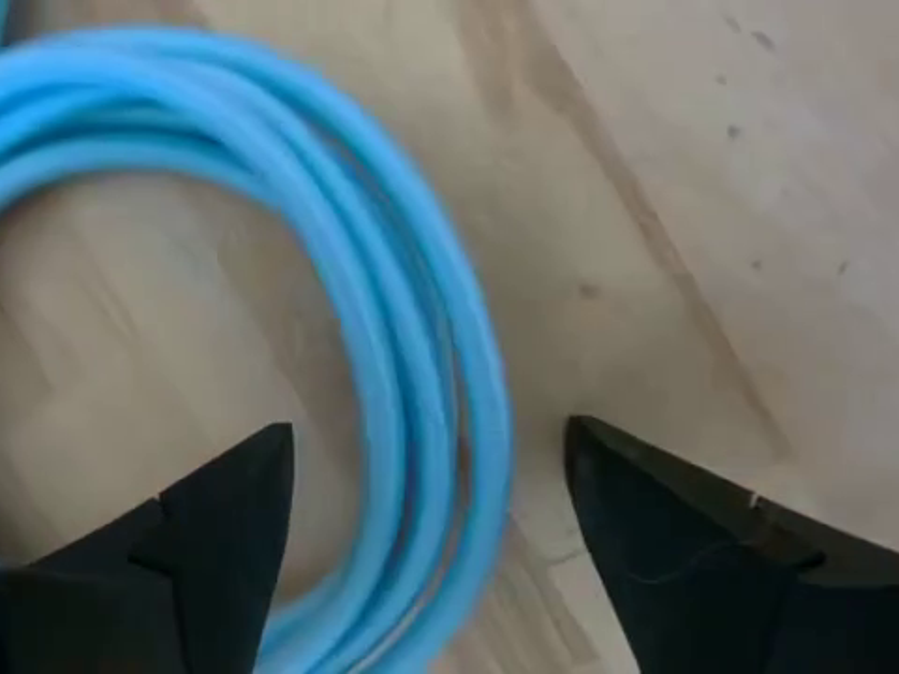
wrist cam says up or down from the tool axis for the light blue coil at (115,100)? Up
how far left or right do the fingers have to go to be in line with the light blue coil at (115,100)
No need to be exact. 2 inches left
